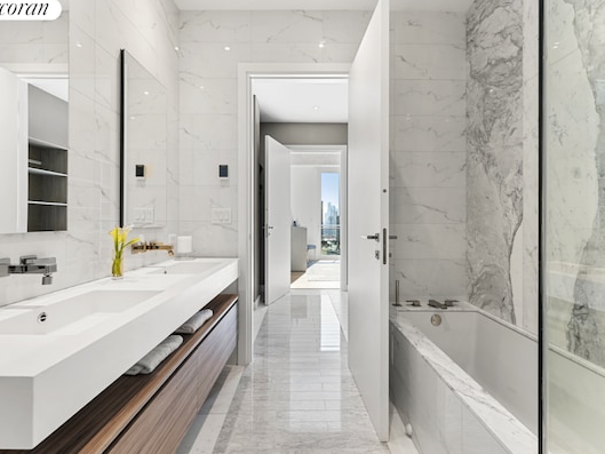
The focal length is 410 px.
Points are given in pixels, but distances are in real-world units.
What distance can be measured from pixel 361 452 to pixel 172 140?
2218 millimetres

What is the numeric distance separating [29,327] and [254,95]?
4.10 metres

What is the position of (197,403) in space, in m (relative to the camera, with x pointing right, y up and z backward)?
(-0.46, -0.77, -1.83)

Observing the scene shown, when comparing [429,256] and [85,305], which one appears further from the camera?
[429,256]

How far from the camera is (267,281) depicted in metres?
5.13

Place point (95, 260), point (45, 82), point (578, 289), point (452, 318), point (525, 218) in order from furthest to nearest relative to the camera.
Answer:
point (452, 318), point (525, 218), point (95, 260), point (45, 82), point (578, 289)

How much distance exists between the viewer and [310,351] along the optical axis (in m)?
3.31

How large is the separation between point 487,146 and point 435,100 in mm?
529

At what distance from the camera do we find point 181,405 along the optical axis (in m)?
1.59

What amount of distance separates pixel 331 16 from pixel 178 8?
1.08m

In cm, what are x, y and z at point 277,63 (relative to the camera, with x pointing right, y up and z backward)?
(-18, 116, -291)

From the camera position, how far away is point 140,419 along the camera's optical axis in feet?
3.90

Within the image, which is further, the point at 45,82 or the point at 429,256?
the point at 429,256

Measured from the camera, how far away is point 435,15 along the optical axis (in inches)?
112

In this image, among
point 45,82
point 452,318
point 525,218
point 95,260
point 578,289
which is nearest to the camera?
point 578,289

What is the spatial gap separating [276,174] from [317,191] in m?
4.19

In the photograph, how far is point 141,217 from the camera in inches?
92.1

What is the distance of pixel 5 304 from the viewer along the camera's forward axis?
4.26ft

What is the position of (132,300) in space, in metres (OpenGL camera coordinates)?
(-0.64, -0.27, -1.56)

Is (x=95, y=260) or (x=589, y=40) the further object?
(x=95, y=260)

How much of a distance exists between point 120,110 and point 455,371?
78.8 inches

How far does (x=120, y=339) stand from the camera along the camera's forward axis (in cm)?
106

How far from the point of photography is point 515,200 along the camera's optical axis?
227 centimetres
